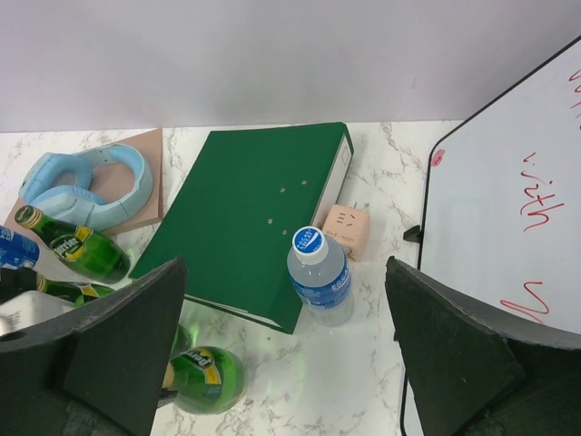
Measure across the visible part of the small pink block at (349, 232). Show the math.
True size ≈ 6.4 cm
Edge pixels: (322, 226), (368, 237)
Apparent size = √((368 − 322)² + (237 − 226)²) = 47 px
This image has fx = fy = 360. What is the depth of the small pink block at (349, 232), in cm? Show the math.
Depth = focal length × true size / apparent size = 360 × 6.4 / 47 = 49.0 cm
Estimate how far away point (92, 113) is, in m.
0.733
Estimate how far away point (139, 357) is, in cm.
10.2
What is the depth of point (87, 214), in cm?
55.0
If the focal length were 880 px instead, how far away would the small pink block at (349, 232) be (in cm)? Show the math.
Depth = focal length × true size / apparent size = 880 × 6.4 / 47 = 119.8 cm
